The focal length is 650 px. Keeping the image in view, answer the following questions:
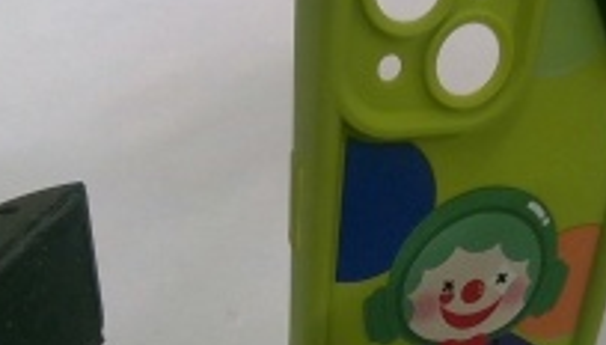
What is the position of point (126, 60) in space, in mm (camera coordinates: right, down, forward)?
(-75, -48, 286)

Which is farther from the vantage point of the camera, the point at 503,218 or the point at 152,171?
the point at 152,171

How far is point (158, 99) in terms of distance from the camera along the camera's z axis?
0.904 feet

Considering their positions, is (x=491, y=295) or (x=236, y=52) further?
(x=236, y=52)

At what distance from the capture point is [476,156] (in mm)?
121

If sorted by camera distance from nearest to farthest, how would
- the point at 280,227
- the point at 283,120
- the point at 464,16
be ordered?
the point at 464,16
the point at 280,227
the point at 283,120

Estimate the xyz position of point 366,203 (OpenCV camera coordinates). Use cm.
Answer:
(1.2, 0.6, 11.8)

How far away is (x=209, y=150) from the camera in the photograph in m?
0.263

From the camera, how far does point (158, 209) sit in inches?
9.48

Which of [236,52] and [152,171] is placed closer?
[152,171]

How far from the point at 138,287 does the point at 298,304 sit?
0.355 feet

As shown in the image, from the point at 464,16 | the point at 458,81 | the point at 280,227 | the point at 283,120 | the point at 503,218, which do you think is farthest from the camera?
the point at 458,81

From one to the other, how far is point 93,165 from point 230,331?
0.276ft

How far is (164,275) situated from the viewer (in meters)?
0.224

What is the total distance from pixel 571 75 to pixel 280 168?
0.157 metres

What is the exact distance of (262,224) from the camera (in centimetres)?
24.5

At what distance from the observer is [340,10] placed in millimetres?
101

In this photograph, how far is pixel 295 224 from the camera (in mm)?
123

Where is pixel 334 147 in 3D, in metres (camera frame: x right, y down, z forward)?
(0.006, -0.004, 0.111)

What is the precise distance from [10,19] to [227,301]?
16.1 centimetres

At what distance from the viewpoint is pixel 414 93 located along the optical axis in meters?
0.111

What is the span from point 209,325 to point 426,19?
0.142 m

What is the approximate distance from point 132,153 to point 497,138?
0.168 meters
